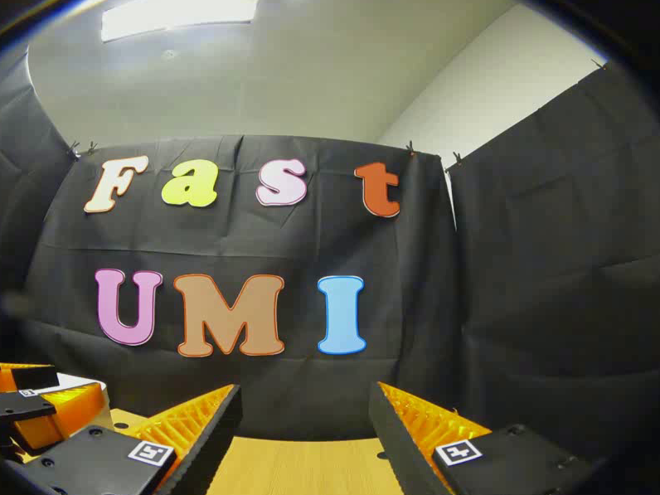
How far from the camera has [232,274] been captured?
0.843m

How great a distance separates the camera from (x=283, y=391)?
0.721 metres

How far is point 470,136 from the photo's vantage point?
1.183 m

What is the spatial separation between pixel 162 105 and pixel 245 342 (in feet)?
8.188

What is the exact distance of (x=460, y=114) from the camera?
1.267m

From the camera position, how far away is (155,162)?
37.90 inches

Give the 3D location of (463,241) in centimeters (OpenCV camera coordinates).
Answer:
(50.8, -4.3, 96.0)

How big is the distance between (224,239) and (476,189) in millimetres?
958

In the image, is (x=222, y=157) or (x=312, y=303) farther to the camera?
(x=222, y=157)

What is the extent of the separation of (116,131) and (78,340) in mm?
2617

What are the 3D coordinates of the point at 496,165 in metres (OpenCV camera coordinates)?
(0.631, -0.375, 0.856)

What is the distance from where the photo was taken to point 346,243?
0.933 meters

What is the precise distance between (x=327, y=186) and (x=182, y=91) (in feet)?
6.378

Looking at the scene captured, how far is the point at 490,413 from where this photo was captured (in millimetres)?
622

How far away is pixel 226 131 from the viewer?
2379 mm

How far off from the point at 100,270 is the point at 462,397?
141.1 cm

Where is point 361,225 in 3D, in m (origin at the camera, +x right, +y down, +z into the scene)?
(0.114, -0.089, 0.964)

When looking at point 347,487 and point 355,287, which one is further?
point 355,287

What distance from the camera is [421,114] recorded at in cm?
169.7

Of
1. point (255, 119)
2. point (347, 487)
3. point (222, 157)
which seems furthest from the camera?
point (255, 119)

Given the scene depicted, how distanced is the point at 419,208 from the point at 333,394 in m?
0.798

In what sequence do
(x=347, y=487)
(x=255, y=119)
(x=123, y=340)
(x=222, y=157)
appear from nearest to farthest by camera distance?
(x=347, y=487) → (x=123, y=340) → (x=222, y=157) → (x=255, y=119)

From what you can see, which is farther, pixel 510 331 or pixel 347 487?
pixel 510 331
